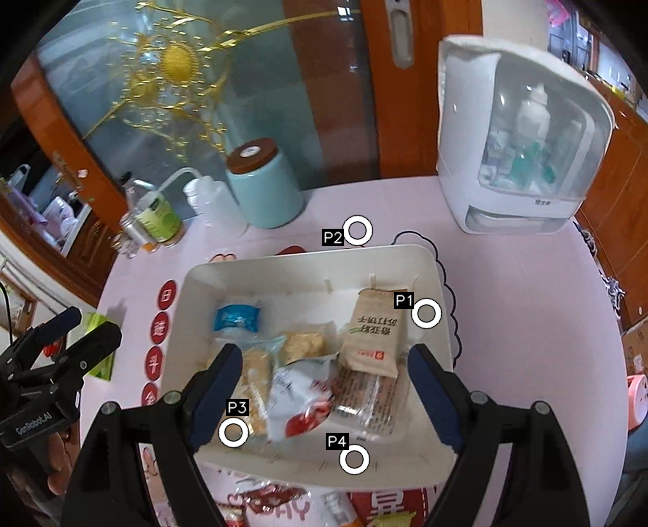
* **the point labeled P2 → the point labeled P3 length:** 338 mm
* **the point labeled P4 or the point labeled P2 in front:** the point labeled P4
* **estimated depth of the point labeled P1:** 262 mm
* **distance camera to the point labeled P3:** 239 mm
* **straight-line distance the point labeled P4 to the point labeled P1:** 185 mm
